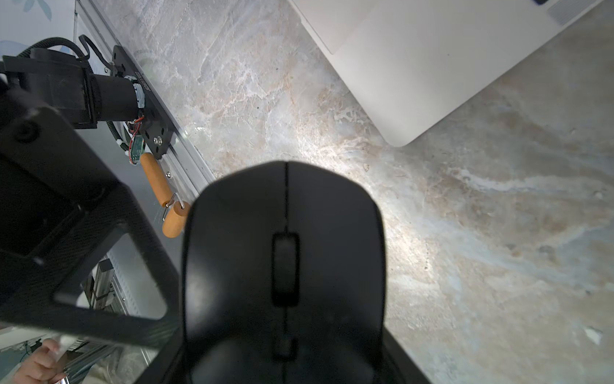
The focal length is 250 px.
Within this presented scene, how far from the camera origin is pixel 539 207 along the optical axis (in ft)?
0.53

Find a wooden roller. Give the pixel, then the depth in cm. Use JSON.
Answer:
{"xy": [162, 197], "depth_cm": 35.0}

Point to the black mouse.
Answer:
[283, 269]

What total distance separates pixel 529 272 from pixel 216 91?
12.45 inches

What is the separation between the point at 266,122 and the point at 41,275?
201mm

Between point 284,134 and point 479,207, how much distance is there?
0.550 feet

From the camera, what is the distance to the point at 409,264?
207 millimetres

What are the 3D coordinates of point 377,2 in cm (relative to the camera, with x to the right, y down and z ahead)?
(4.9, -12.4, 17.4)

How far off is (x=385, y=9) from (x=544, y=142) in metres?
0.12

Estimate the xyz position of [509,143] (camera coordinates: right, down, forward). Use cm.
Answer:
(12.2, -2.8, 16.0)

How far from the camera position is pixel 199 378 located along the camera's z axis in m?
0.06

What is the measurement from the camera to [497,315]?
184 millimetres

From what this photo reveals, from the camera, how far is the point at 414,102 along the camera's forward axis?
0.585ft

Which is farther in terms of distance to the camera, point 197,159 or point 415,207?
point 197,159

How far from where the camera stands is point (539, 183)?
0.16m

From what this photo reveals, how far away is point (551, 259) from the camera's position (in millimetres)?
163

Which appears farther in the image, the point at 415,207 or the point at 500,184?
the point at 415,207

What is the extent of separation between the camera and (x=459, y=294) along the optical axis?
19.3cm
